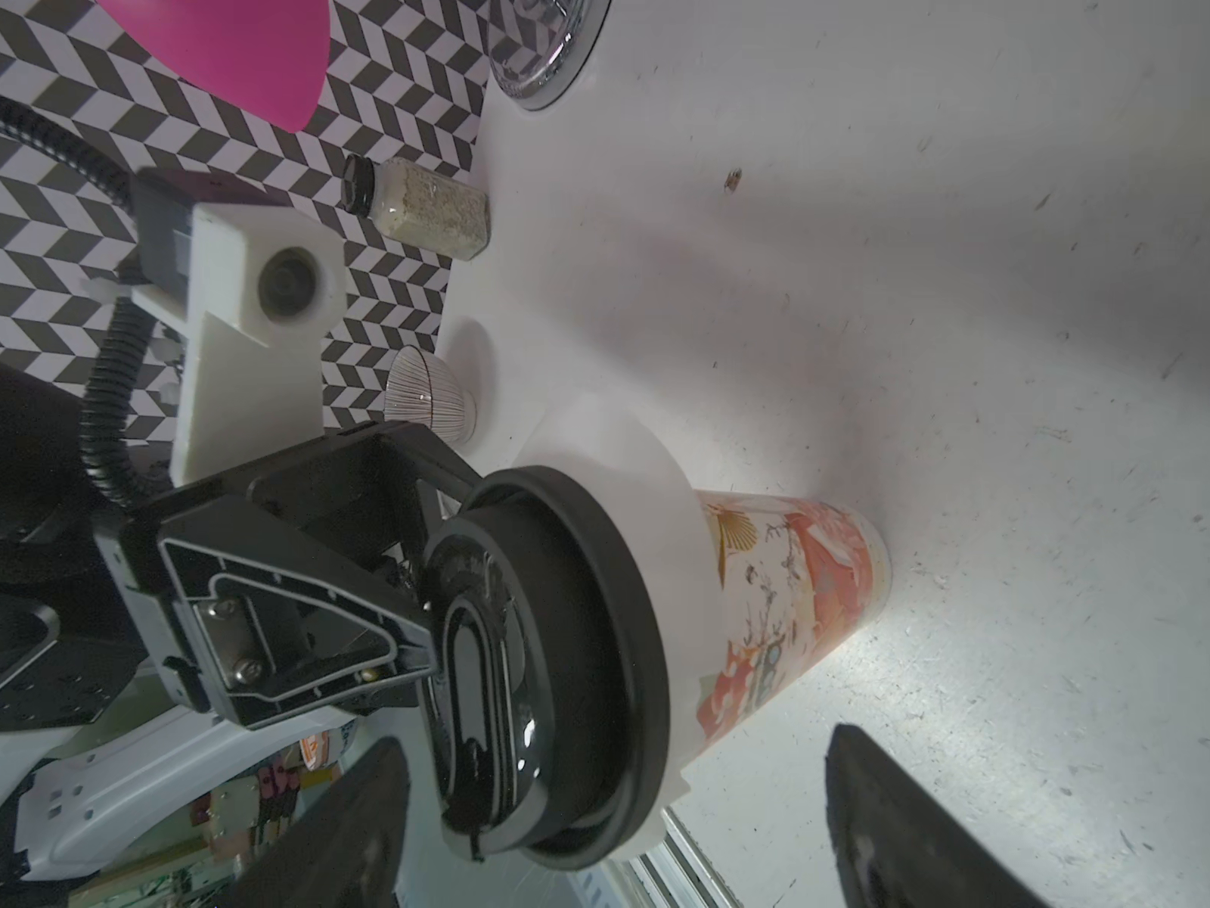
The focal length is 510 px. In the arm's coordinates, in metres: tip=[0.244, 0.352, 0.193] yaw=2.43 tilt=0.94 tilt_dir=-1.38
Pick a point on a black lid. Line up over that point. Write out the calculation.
Black lid: at (575, 628)
Where the gripper would land: (595, 755)
Offset right in the image ≈ -0.003 m
Offset up in the image ≈ 0.021 m
Image right, in the arm's axes = (cos(yaw), sin(yaw)) = (cos(2.43), sin(2.43)) = (-0.757, 0.653)
Image up, in the arm's axes = (-sin(yaw), cos(yaw)) = (-0.653, -0.757)
Move = offset right × image right + offset up × image up = -0.003 × (-0.757, 0.653) + 0.021 × (-0.653, -0.757) = (-0.011, -0.018) m
New position = tip + move = (0.244, 0.352) + (-0.011, -0.018) = (0.233, 0.334) m
Length of the move = √((-0.011)² + (-0.018)²) = 0.021 m
Already lined up (within 0.02 m)? 0.021 ≥ 0.02, so no
